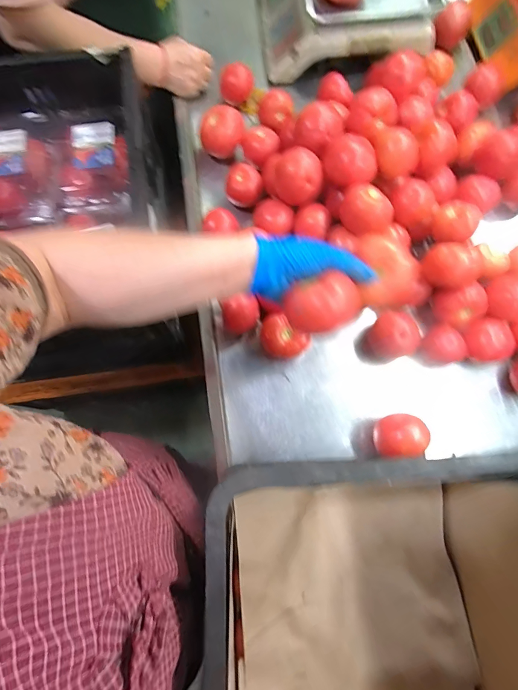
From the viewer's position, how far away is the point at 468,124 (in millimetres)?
687

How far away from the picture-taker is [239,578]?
1.513 feet

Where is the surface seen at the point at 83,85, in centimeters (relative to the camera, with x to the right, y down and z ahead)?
(-27.3, -40.3, 57.8)

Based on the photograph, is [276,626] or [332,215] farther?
[332,215]

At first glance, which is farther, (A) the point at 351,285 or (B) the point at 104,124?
(B) the point at 104,124

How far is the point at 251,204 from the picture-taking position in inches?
26.87

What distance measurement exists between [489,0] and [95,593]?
1089mm

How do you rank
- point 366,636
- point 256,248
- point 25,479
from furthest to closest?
point 366,636 > point 256,248 > point 25,479

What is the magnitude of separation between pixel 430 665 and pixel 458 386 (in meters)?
0.393

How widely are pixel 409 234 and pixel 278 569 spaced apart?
0.553 meters

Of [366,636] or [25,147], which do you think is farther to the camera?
[25,147]

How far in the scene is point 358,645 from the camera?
1.460ft

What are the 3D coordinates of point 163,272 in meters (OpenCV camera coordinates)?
(-0.091, -0.069, 0.349)

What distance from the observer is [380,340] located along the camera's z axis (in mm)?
601

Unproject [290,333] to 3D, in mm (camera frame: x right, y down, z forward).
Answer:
(50, -17, 583)

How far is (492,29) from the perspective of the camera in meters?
0.743

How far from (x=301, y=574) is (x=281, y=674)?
11.3 cm

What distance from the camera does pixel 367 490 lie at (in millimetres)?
492

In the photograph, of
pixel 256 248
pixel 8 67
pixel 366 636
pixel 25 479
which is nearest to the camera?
pixel 25 479

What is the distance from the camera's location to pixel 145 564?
0.258m

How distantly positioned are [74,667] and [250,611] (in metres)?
0.323

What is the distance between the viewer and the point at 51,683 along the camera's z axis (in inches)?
6.86

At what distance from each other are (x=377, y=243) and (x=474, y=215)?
0.897 ft
